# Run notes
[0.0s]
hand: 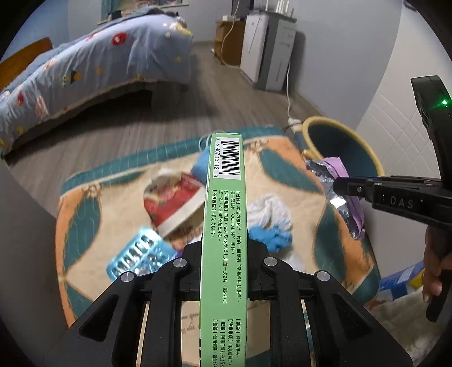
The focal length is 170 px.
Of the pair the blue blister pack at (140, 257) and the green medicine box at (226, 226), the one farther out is the blue blister pack.
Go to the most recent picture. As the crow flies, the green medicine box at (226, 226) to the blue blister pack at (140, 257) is 181 mm.
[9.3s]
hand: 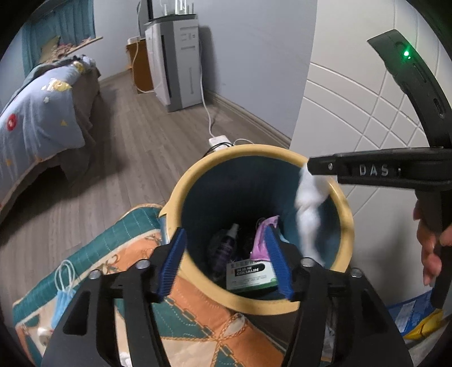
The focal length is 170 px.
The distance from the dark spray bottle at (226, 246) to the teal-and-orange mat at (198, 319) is 220 mm.
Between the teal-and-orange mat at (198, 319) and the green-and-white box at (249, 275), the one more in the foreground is the teal-and-orange mat.
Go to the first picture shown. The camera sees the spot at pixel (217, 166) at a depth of 94 mm.
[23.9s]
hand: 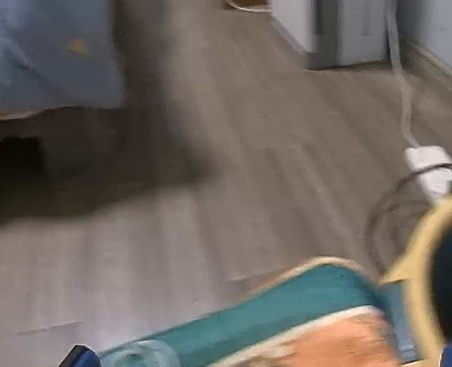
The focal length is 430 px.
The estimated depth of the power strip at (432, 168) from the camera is 668 mm.
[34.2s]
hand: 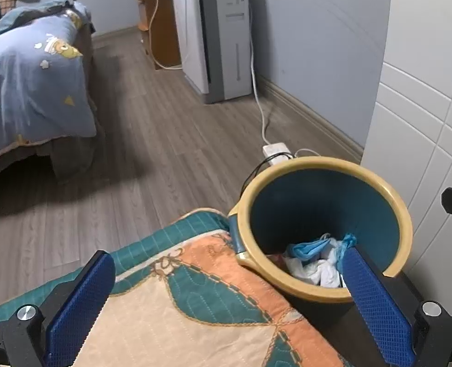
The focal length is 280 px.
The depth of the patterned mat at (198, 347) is 284 mm.
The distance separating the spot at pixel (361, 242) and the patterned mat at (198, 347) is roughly 356 mm.
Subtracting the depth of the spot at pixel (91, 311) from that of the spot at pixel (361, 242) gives 397 mm.
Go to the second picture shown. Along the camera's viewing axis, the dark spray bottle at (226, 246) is 363 mm out.
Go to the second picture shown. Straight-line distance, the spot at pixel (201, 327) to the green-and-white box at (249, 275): 189 mm.
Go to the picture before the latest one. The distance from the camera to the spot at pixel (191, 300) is 612 mm.
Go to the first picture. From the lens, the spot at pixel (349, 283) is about 182 mm away.
